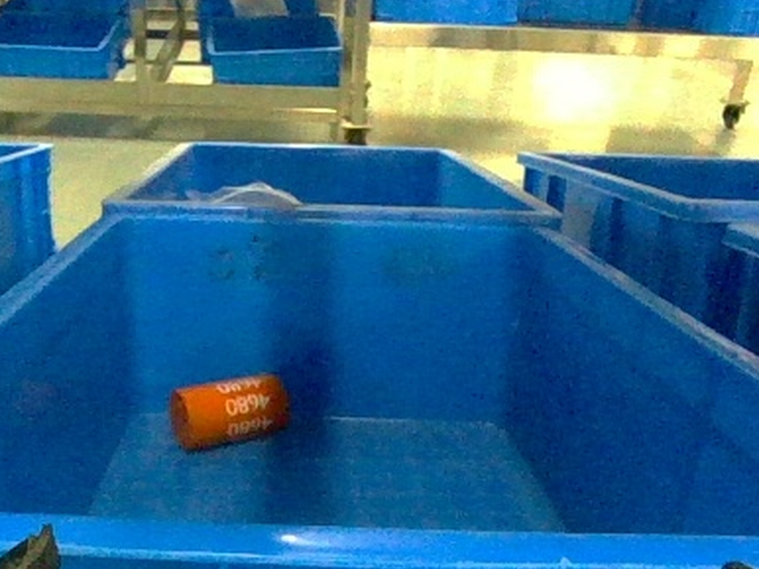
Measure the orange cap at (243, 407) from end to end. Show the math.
Actual span ≈ 8.6 cm
Edges: (171, 422), (287, 399)
Span in the image = √((287 − 171)² + (422 − 399)²) = 118 px
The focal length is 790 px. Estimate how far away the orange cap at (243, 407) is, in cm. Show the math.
Depth = focal length × actual span / span in the image = 790 × 8.6 / 118 = 57.6 cm
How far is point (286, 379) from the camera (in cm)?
61.2
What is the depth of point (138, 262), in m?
0.579
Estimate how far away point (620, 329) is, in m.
0.411
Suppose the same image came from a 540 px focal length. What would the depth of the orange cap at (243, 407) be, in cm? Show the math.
Depth = focal length × actual span / span in the image = 540 × 8.6 / 118 = 39.4 cm
